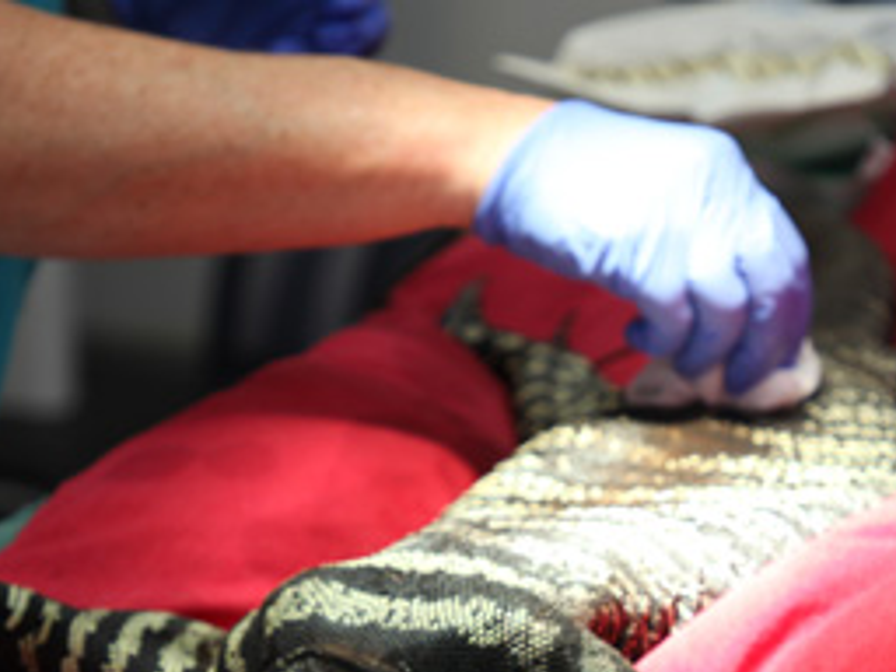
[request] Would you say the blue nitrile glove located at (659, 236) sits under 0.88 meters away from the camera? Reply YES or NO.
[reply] NO
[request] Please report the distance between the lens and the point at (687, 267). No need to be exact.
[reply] 1.3 meters
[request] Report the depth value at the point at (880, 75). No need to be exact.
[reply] 1.7 meters
